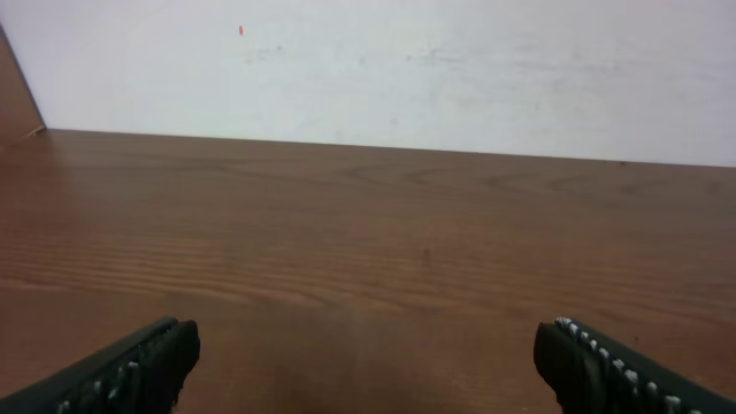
(1) Along the viewing direction, how far away is the spot at (451,174)? Roughly is fine.
Solution: About 55 cm.
(2) Guess how far the spot at (96,321) is from the lens. Roughly is fine.
Solution: About 30 cm.
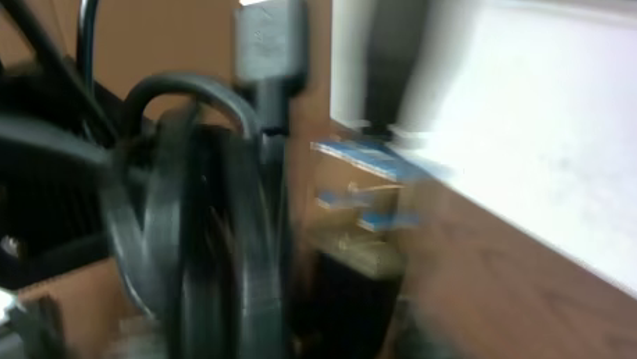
(3) Along the viewing direction, how far away is the spot at (465,246)? Roughly is fine.
Solution: About 78 cm.
(4) Guess how far the spot at (570,138) is from the lens. Roughly is fine.
Solution: About 70 cm.
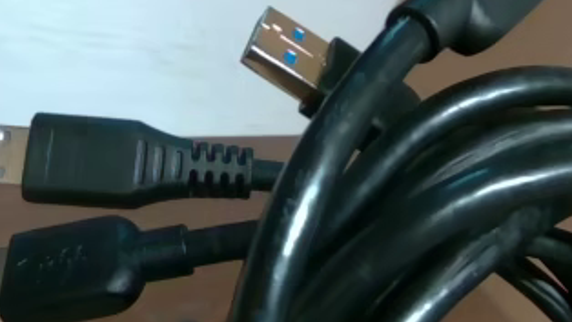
(5) Along the viewing direction, how far away is the spot at (30,10)? Roughly is fine.
Solution: About 64 cm.
(6) Guess how far the spot at (201,97) is from the lens. Roughly is fine.
Solution: About 89 cm.
